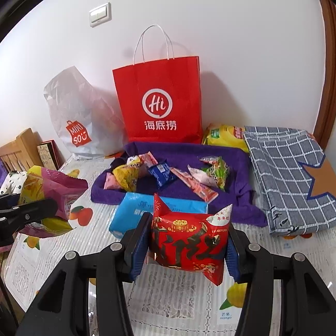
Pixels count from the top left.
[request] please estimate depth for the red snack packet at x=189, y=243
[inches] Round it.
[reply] ~3 inches
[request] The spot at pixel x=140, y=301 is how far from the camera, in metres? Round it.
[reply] ~0.18 metres
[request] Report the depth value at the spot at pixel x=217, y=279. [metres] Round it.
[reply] ~0.08 metres
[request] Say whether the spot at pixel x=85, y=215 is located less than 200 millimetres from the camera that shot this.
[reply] No
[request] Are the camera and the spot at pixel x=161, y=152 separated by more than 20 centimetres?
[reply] Yes
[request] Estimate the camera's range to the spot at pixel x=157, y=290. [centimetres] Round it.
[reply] ~19 centimetres
